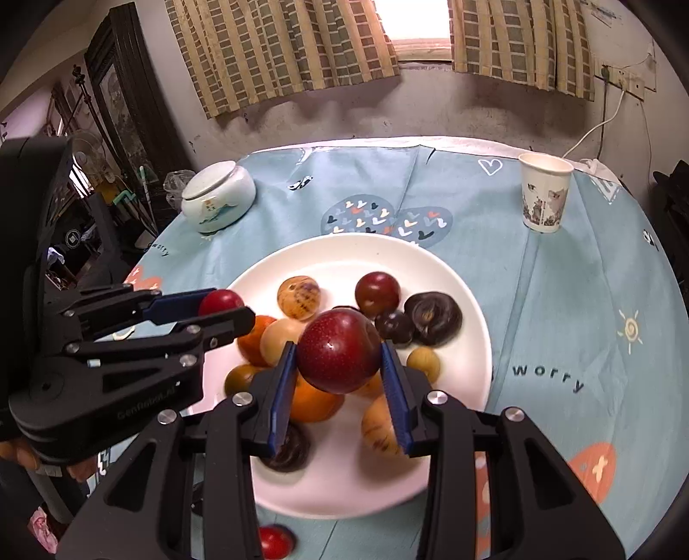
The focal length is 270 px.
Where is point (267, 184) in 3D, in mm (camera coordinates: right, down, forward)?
(-137, -180, 453)

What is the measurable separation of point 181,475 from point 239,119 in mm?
1357

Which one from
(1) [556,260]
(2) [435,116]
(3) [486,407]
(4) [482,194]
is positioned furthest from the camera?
(2) [435,116]

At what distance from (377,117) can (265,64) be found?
0.51 m

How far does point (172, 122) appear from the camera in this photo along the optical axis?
110.4 centimetres

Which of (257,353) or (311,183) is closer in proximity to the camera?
(257,353)

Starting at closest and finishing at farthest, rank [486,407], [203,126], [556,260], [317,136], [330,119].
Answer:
[486,407] → [556,260] → [330,119] → [317,136] → [203,126]

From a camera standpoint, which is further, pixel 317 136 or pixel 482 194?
pixel 317 136

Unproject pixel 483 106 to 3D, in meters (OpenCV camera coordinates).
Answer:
(0.484, -0.594, 0.658)

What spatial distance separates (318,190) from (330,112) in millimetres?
721

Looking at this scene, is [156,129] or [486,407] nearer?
[486,407]

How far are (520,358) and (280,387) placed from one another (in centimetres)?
19.6

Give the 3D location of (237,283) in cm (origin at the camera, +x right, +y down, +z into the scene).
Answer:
(-10.9, 0.2, 26.5)

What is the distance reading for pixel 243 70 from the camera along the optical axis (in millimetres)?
763

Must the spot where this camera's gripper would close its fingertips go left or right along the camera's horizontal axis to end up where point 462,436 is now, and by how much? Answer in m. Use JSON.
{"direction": "right", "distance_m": 0.031}

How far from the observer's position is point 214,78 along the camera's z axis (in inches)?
32.01

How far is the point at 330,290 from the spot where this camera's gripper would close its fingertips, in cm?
13.6

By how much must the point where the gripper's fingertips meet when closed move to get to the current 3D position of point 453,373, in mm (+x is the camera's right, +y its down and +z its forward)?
(82, 32, 47)

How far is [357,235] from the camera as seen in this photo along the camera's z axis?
26.8 cm

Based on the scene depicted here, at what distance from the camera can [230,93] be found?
80.8 cm

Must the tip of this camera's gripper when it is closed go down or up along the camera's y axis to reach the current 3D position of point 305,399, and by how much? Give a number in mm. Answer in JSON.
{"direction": "down", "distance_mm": 44}

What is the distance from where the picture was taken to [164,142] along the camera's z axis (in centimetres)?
109.9

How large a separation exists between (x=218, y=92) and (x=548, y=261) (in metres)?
1.30

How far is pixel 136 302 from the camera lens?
0.12 m

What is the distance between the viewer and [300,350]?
0.357 feet

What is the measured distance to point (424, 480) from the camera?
0.388ft

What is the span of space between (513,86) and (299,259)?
90.3 cm
